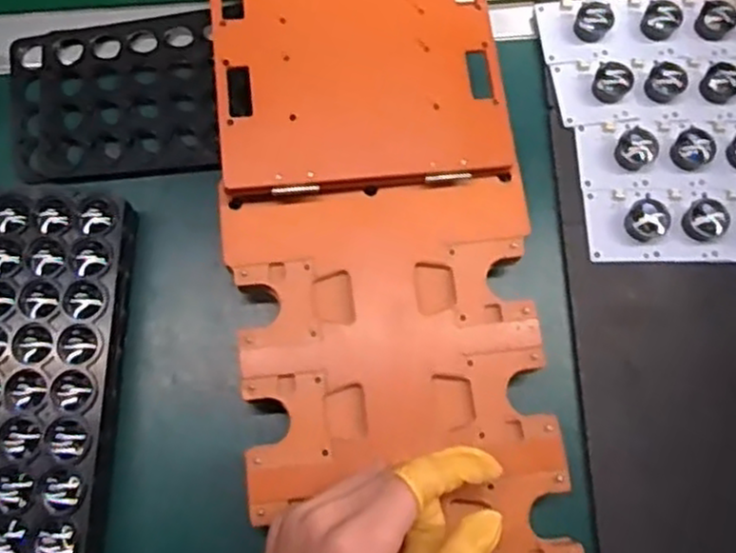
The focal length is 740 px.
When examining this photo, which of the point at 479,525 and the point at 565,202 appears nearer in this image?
the point at 479,525

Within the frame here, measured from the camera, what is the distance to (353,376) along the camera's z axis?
0.391 m

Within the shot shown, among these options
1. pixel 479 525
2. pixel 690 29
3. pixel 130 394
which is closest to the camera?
pixel 479 525

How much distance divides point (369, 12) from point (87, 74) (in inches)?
7.15

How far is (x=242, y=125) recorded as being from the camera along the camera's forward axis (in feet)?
1.286

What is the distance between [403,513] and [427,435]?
0.074 m

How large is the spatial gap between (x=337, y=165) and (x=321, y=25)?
84 millimetres

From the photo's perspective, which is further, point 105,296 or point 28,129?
point 28,129

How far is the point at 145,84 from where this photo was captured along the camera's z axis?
44.7 cm

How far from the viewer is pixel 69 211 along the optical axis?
0.400m

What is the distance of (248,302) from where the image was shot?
0.431 meters

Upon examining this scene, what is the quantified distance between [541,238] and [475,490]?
0.150m

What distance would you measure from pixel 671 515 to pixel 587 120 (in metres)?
0.227

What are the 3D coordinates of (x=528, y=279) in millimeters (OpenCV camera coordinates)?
(93, 0, 438)

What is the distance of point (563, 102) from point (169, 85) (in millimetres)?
246

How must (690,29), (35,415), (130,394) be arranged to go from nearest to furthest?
(35,415)
(130,394)
(690,29)

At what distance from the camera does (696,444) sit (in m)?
0.439

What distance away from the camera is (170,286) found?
16.88 inches

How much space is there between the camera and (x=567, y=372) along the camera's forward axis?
42.8 cm

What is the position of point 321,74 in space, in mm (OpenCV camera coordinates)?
(-26, -114, 404)

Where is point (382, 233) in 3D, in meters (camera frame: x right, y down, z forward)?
(0.008, -0.025, 0.408)

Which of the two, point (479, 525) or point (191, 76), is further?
point (191, 76)

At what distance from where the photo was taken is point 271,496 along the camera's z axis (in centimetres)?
37.4
